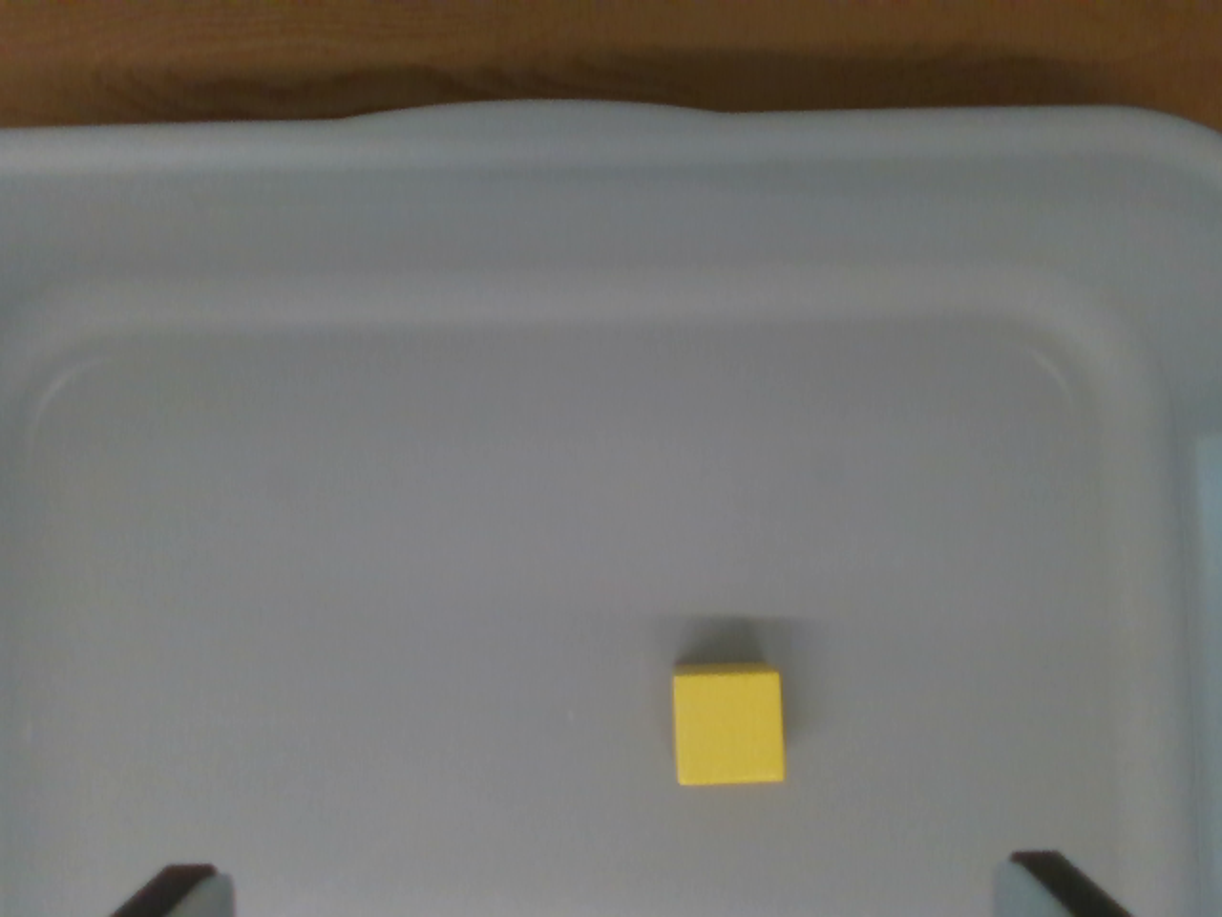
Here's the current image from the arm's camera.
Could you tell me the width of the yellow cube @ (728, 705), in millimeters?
About 43 mm across.

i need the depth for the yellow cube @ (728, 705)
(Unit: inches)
Close to 18.3 in.

